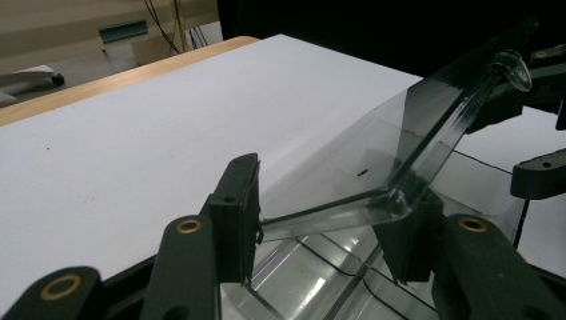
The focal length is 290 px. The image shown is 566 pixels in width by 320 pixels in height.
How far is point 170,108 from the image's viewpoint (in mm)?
344

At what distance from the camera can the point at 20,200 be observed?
0.759 ft

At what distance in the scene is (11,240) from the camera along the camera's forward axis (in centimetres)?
20.4

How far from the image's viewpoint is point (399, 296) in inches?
7.03

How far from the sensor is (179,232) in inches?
2.60

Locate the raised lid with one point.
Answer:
(401, 154)

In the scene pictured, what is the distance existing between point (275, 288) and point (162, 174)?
0.481ft

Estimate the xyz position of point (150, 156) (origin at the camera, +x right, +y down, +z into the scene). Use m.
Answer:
(-0.128, -0.003, 0.277)

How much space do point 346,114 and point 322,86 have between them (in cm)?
7.6

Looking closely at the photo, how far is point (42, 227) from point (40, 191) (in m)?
0.043

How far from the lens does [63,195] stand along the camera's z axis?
0.779 feet

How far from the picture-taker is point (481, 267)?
5.4cm

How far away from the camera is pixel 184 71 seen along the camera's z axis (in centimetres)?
42.6

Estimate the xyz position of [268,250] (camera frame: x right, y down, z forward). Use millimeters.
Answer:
(-10, 63, 203)

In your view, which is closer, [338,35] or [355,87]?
[355,87]

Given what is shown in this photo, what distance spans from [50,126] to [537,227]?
466 mm

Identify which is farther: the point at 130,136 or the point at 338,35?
the point at 338,35

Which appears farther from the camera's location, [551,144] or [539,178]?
[551,144]
